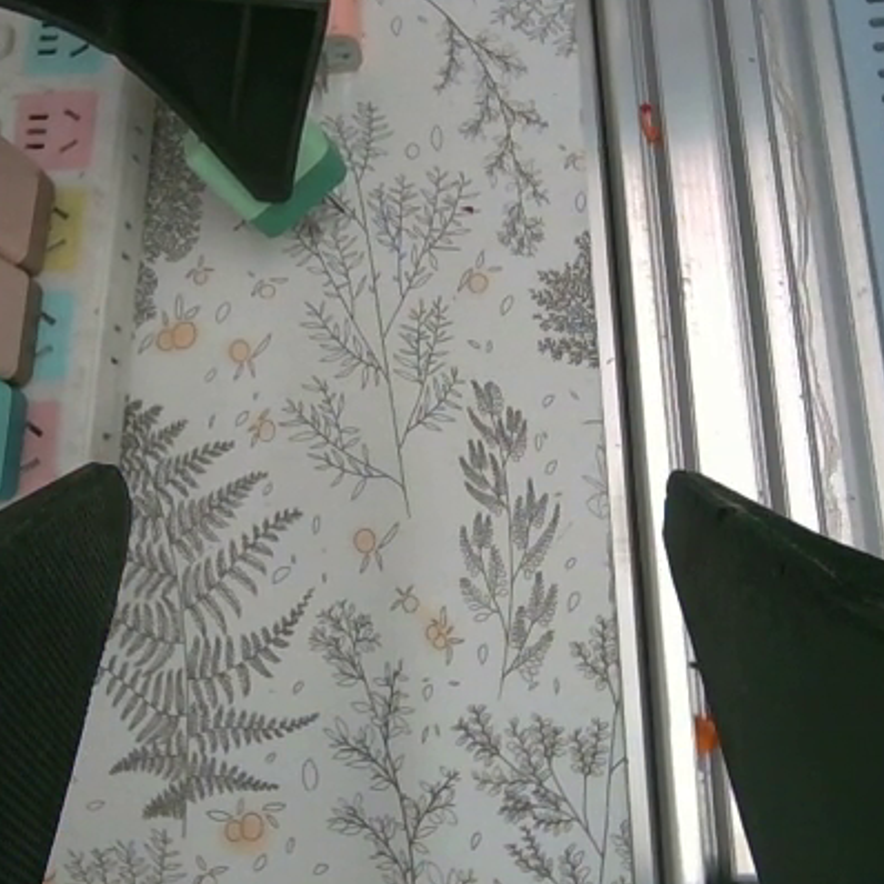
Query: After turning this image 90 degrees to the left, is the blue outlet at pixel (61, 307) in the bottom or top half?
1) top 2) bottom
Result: 2)
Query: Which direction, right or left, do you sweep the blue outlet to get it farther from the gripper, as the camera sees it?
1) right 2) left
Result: 2)
